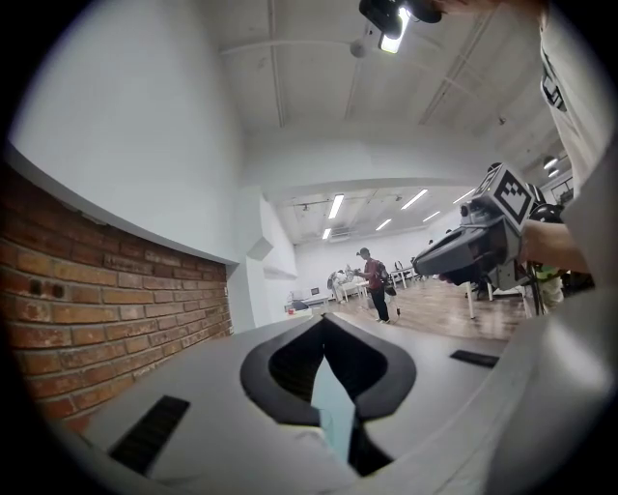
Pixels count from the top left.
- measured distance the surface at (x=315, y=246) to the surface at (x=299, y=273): 1.0 m
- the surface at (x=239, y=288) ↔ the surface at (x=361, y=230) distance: 4.4 m
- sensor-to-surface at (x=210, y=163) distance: 0.8 m
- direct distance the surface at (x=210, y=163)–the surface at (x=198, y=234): 0.5 m
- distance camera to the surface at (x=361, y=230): 4.7 m
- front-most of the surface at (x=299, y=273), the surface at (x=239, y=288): The surface at (x=239, y=288)
